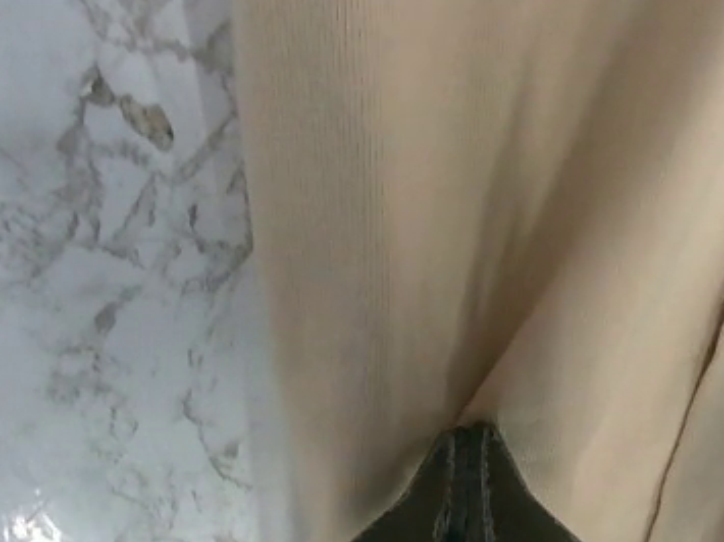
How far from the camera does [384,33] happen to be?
0.11 meters

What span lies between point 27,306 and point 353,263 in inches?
1.76

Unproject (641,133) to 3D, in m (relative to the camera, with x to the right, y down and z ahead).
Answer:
(0.047, -0.023, 0.132)

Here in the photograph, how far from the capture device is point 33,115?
103 millimetres

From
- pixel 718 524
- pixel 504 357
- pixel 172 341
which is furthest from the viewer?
pixel 718 524

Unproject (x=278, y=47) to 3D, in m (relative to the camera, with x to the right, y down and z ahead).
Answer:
(-0.010, -0.028, 0.107)

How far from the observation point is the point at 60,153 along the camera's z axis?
4.17 inches

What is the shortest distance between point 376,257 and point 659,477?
0.355ft

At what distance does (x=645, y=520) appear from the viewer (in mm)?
194

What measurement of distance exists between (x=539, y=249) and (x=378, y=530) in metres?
0.07

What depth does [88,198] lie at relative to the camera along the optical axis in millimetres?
110

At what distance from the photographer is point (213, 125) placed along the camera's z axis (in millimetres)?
111

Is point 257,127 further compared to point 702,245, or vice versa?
point 702,245

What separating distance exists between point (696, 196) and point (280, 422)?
0.278 ft

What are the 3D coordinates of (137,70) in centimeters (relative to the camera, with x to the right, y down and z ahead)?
(-2.7, -2.4, 10.5)

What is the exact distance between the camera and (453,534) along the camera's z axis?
0.305 ft

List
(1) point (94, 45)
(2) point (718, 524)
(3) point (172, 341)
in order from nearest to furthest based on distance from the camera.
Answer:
(1) point (94, 45)
(3) point (172, 341)
(2) point (718, 524)

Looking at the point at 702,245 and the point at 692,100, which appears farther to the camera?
the point at 702,245

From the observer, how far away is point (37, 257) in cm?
11.1

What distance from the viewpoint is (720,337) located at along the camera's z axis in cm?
16.9

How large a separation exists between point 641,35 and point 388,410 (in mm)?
75

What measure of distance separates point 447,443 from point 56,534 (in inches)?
2.53

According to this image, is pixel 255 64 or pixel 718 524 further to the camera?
pixel 718 524
